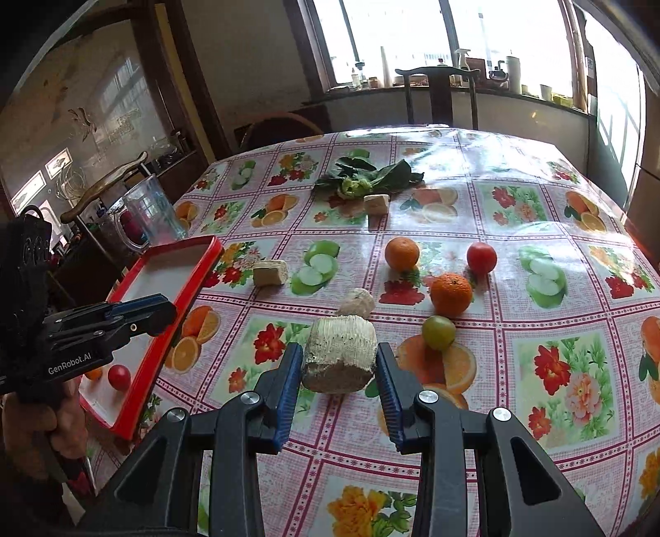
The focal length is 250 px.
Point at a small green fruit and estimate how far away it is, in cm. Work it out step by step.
Position in the image: (438, 332)
Edges: (427, 345), (449, 319)
Apparent span = √((449 − 427)² + (345 − 319)²) = 34 px
Real span ≈ 2.5 cm
Distance = focal length × real span ÷ apparent span = 250 × 2.5 ÷ 34 = 18.4 cm
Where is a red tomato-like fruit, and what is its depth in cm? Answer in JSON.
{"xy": [480, 257], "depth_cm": 21.3}
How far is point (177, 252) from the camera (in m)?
0.374
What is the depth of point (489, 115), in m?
1.000
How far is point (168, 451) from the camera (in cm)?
4.5
